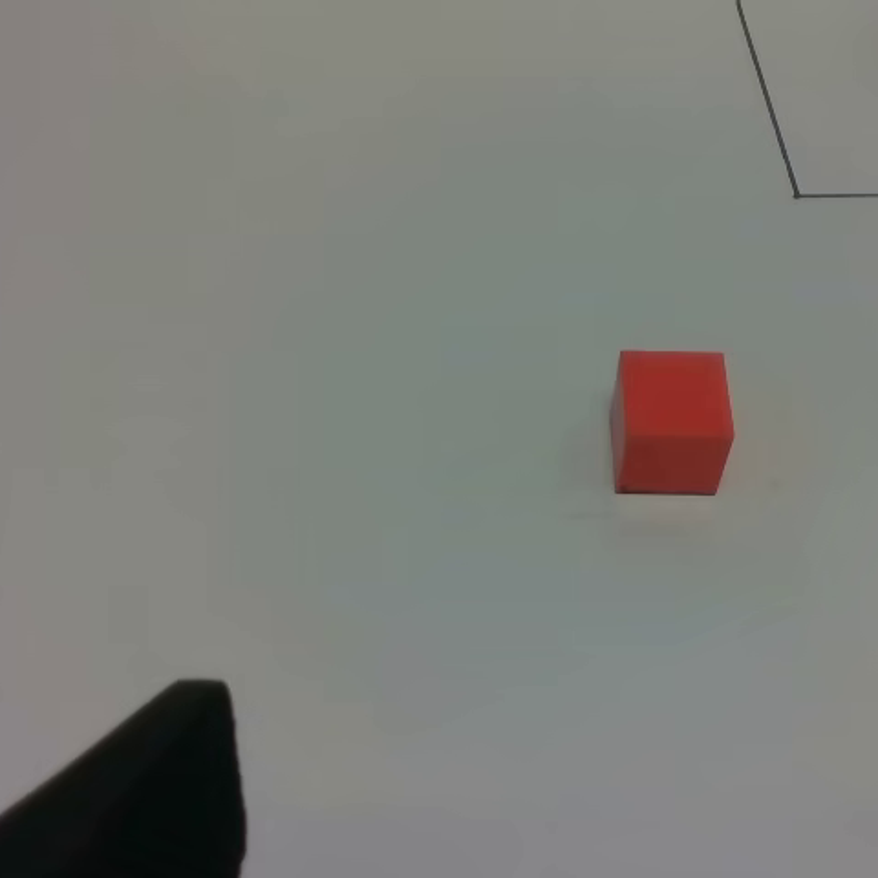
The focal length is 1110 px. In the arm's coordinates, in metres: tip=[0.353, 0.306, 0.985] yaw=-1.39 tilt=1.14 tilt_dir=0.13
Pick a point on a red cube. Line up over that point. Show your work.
Red cube: pixel (672, 421)
Going straight down, the gripper lands: below the picture
Error right in the picture ≈ 0.051 m
Error up in the picture ≈ 0.195 m
Picture right, in the arm's axes = (cos(yaw), sin(yaw)) = (cos(-1.39), sin(-1.39)) = (0.180, -0.984)
Picture up, in the arm's axes = (-sin(yaw), cos(yaw)) = (0.984, 0.180)
Move = error right × picture right + error up × picture up = 0.051 × (0.180, -0.984) + 0.195 × (0.984, 0.180) = (0.201, -0.015) m
New position = tip + move = (0.353, 0.306) + (0.201, -0.015) = (0.554, 0.291) m
Length of the move = √(0.201² + (-0.015)²) = 0.202 m
Already lined up (within 0.02 m)? 0.202 ≥ 0.02, so no
